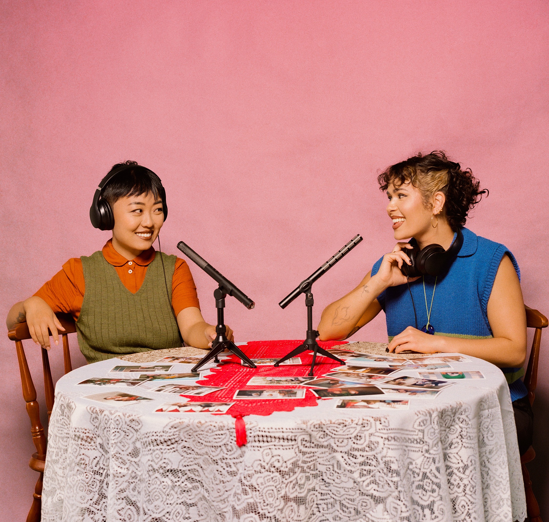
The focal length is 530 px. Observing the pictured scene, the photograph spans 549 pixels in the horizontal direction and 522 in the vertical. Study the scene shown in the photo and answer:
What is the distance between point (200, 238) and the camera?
109 inches

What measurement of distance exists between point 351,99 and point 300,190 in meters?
0.53

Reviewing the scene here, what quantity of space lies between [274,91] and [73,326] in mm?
1527

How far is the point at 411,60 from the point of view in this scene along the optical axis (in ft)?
8.61

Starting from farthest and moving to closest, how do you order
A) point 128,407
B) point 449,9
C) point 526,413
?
point 449,9 → point 526,413 → point 128,407

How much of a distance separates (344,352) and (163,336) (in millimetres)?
805

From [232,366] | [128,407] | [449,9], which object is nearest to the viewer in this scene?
[128,407]

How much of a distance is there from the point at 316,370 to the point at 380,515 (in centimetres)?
48

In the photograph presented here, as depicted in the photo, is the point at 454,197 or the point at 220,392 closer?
the point at 220,392

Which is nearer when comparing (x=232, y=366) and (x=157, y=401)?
(x=157, y=401)

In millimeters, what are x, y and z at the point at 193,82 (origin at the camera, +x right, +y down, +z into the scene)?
(-422, -934, 2764)

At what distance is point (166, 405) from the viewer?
1.11 m

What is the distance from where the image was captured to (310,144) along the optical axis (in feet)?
8.96

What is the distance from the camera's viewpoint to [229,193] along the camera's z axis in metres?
2.77

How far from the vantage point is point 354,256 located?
2.75 meters

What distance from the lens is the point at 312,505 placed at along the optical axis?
1.02 m

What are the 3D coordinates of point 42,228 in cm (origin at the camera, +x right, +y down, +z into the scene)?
(-120, -17, 274)

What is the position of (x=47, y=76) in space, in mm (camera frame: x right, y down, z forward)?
(-1186, -965, 2762)

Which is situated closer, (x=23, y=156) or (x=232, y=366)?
(x=232, y=366)

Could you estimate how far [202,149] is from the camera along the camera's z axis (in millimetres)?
2767

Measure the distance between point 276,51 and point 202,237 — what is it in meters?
1.04

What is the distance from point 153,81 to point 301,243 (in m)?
1.15

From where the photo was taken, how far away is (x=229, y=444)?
100 cm
